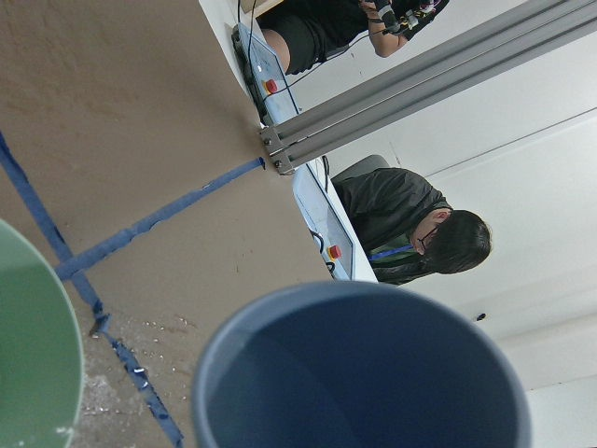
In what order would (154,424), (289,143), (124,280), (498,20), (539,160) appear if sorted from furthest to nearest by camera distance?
(539,160) → (289,143) → (498,20) → (124,280) → (154,424)

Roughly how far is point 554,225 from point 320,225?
196.7cm

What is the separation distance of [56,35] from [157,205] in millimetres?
137

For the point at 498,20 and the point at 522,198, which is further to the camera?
the point at 522,198

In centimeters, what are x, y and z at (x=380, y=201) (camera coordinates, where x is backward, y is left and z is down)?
(-149.9, -28.0, -7.5)

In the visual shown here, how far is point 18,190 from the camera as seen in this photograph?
0.229m

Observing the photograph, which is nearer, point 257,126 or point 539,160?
point 257,126

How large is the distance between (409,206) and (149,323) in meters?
1.313

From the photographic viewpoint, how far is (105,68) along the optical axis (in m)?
0.338

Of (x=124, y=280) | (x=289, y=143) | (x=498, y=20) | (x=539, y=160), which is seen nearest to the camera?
(x=124, y=280)

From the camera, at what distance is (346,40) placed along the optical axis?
154.8 cm

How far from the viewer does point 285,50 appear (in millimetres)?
1316

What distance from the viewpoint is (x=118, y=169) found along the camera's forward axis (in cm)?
30.7

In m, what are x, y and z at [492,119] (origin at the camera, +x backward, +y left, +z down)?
(-2.272, -1.018, -0.546)

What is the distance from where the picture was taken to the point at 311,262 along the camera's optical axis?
59.3 cm

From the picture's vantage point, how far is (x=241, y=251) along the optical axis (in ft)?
1.397

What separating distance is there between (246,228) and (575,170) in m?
2.367

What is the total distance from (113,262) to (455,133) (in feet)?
7.647

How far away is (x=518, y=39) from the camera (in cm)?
47.5

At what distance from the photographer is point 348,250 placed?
106.8cm

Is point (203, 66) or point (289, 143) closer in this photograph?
point (203, 66)

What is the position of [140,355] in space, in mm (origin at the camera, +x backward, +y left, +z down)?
(-263, 97, 81)

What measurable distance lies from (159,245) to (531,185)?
243.6 cm
